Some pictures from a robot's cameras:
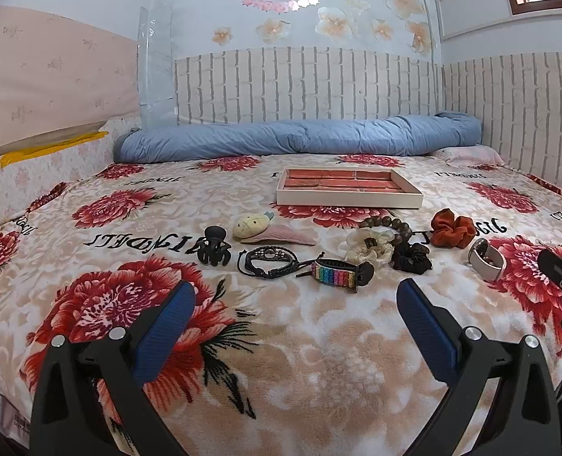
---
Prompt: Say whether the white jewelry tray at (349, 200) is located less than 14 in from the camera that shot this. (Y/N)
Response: N

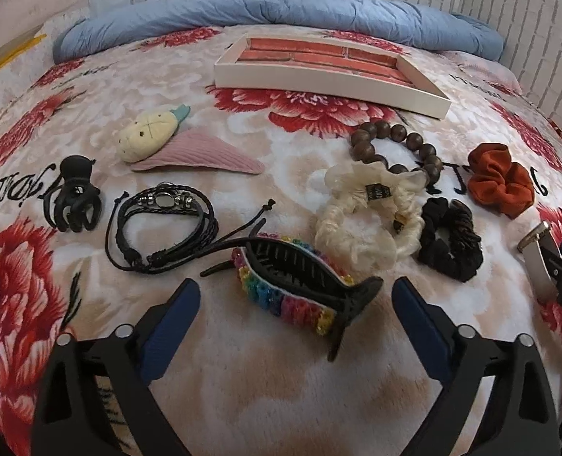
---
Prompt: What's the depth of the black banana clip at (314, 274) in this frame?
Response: 4.3 in

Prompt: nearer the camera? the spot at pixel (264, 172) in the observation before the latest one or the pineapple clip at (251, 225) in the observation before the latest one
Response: the pineapple clip at (251, 225) in the observation before the latest one

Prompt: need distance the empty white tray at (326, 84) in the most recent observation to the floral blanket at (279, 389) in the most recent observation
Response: 12.0 in

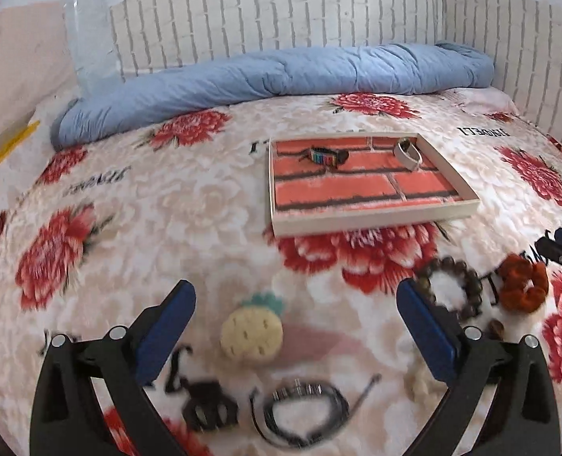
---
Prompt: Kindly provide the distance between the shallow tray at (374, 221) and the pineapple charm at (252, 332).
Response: 8.1 in

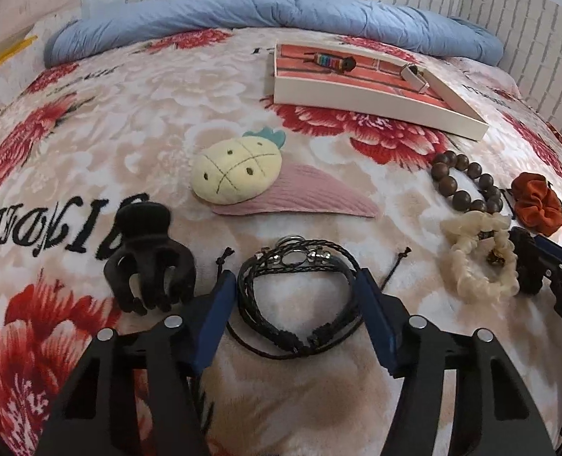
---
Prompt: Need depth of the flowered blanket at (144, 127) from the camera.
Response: 8.4 in

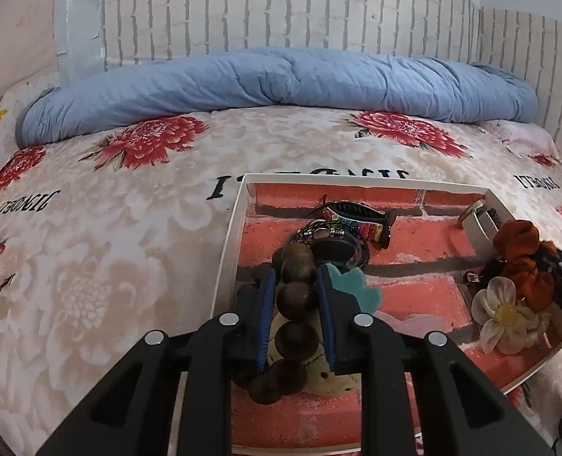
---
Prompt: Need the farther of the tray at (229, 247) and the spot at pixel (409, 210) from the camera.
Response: the spot at pixel (409, 210)

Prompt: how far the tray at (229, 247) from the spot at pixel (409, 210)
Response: 8.1 in

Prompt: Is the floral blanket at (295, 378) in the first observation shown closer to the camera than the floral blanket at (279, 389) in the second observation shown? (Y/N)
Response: N

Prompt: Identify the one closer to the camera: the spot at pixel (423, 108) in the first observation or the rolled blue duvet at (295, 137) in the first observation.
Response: the rolled blue duvet at (295, 137) in the first observation

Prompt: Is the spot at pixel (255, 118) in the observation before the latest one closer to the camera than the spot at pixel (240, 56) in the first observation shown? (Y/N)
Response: Y

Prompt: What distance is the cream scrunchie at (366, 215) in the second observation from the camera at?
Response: 6.3 in

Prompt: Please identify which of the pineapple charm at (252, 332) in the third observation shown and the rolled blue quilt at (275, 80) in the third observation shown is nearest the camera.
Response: the pineapple charm

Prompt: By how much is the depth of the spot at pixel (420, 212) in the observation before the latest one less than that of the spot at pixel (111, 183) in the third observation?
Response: 11.7 in

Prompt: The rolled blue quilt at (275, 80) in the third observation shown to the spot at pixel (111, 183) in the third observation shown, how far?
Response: 23.2 in

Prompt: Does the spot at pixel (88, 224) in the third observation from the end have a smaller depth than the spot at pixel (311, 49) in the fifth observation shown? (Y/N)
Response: Y

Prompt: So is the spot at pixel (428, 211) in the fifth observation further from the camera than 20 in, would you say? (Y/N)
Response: N

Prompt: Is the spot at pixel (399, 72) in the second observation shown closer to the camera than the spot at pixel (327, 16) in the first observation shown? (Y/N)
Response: Y

